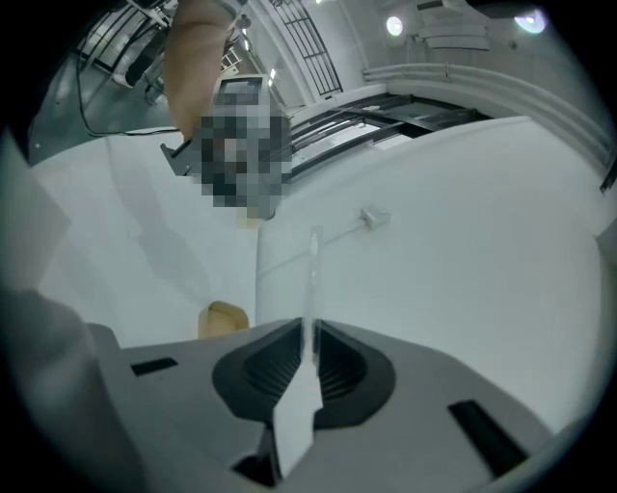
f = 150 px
Estimate depth: the point at (x=393, y=202). Reply in plain English.
Seen from the camera, the point at (x=393, y=202) lies at a depth of 53.7 centimetres.

Estimate the distance that separates the point at (x=233, y=282) and the container @ (x=223, y=318). Reply in plain English.
The distance from the point at (x=233, y=282) to the container @ (x=223, y=318) is 16.3 centimetres.

please estimate depth for the point at (x=371, y=200)
Reply in plain English.
Looking through the camera, the point at (x=371, y=200) is about 58.9 centimetres away.

